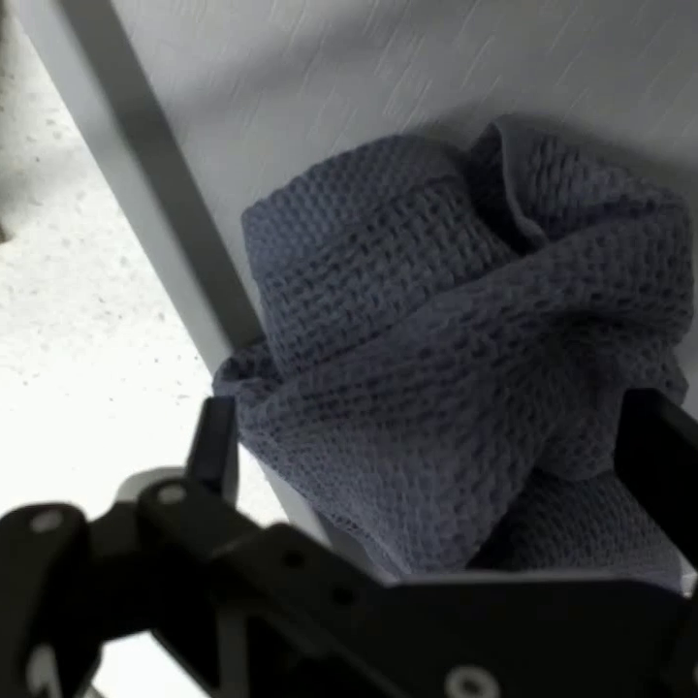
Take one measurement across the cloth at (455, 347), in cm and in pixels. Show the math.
True size ≈ 10.8 cm
Endpoints: (265, 337), (677, 359)
Size in pixels = √((677 − 265)² + (359 − 337)²) = 413 px
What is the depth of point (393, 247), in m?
0.172
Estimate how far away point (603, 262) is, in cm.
16.7
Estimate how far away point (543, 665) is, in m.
0.083
